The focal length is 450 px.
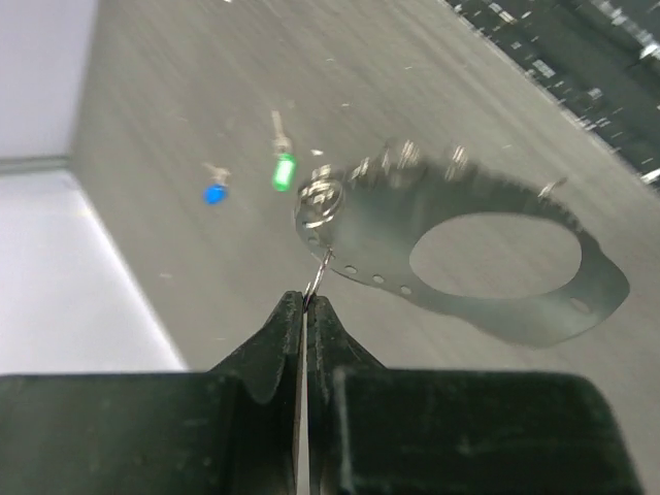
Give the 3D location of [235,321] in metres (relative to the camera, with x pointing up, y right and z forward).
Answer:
(-0.111, -0.143, 0.666)

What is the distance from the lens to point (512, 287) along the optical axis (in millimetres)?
393

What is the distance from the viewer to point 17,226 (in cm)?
83.1

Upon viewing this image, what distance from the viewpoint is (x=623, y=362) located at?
352 millimetres

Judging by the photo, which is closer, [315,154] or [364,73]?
[364,73]

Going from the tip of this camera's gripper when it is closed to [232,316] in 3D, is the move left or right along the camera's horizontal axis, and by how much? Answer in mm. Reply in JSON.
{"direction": "left", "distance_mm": 139}

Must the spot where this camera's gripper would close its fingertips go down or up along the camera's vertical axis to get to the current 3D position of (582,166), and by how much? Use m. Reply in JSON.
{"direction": "up", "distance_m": 0.079}

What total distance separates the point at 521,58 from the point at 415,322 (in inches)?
10.17

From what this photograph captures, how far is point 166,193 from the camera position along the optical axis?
709mm

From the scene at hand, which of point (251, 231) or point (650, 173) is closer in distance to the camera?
point (650, 173)

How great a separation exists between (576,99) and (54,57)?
0.841 metres

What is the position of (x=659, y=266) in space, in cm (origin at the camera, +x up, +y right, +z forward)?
(-1.4, 23.4, 32.4)

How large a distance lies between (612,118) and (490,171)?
0.093 m

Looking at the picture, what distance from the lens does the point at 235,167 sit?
588mm

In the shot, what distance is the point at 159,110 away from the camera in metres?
0.669

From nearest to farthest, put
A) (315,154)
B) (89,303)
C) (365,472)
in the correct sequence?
1. (365,472)
2. (315,154)
3. (89,303)

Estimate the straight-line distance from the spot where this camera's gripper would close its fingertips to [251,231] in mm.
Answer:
461

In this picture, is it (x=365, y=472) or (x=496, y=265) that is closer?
(x=365, y=472)

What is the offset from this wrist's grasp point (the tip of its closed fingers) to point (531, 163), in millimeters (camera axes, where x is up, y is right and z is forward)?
(86, 169, 211)

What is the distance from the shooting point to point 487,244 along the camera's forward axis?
399 millimetres

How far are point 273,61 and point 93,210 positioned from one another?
23.66 inches

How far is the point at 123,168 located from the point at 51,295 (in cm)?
26.8

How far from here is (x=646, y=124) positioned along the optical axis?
310 mm

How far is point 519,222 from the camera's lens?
1.237 feet

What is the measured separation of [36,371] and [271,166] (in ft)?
1.736

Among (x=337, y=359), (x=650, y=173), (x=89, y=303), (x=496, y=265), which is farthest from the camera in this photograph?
(x=89, y=303)

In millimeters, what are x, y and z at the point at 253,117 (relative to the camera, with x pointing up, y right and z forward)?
(161, -95, 546)
